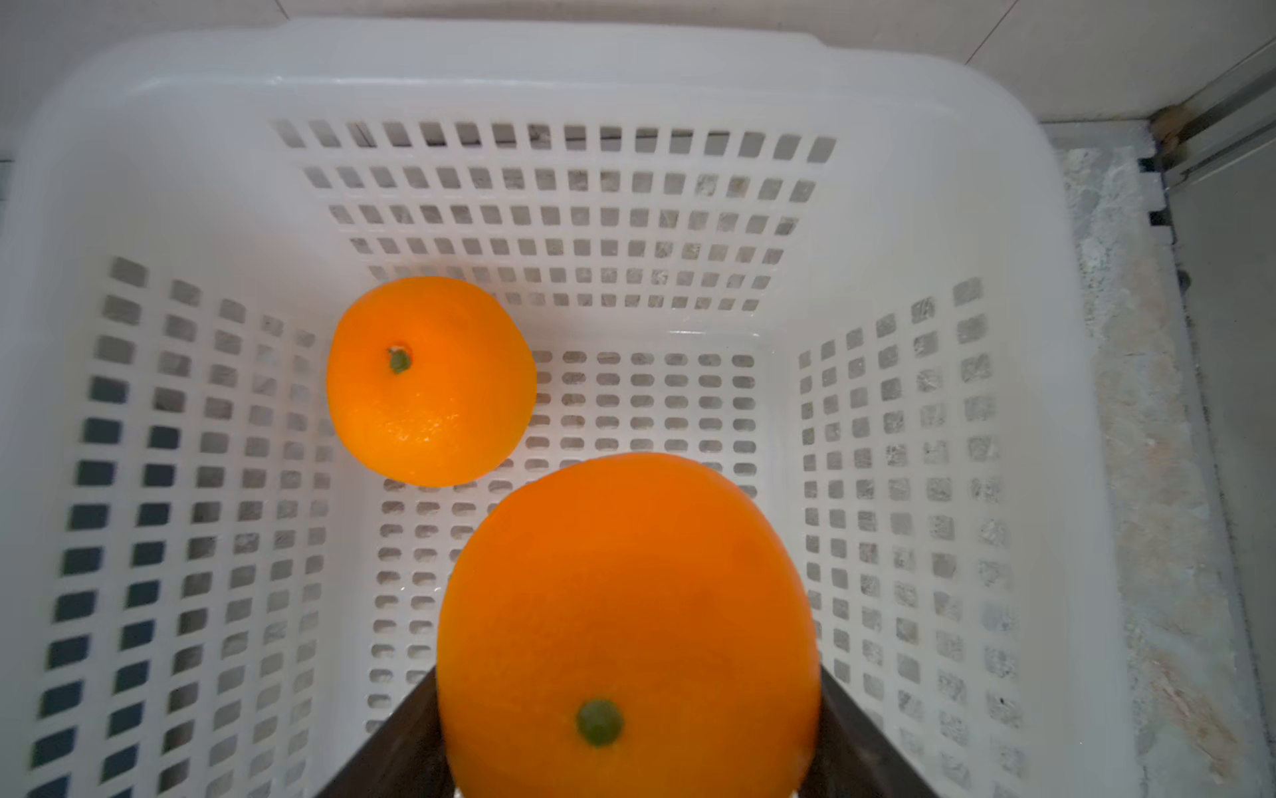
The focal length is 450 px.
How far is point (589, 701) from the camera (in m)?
0.065
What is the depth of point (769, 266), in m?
0.174
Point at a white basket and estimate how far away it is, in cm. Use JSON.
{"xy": [553, 76], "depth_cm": 12.1}
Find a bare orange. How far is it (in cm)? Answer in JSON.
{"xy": [625, 588], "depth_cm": 6.9}
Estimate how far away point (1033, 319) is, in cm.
10.9
